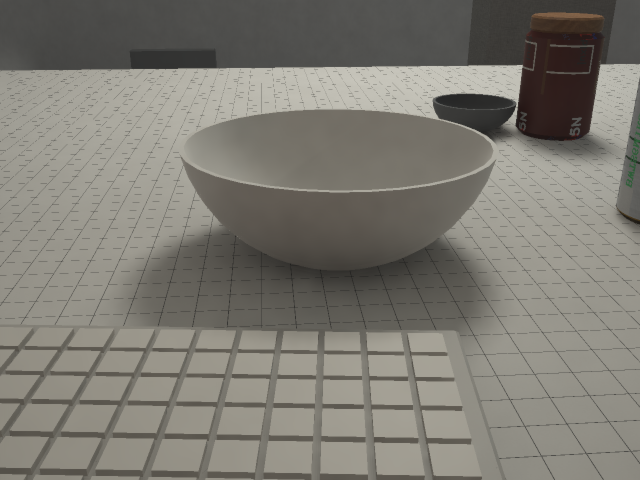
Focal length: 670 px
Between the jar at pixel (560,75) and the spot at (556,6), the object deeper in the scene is the spot at (556,6).
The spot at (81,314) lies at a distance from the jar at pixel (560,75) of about 0.519m.
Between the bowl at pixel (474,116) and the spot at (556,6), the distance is 2.877m.
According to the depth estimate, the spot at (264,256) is 0.427m from the camera.
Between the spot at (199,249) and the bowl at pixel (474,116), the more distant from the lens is the bowl at pixel (474,116).
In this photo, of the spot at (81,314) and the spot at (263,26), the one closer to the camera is the spot at (81,314).
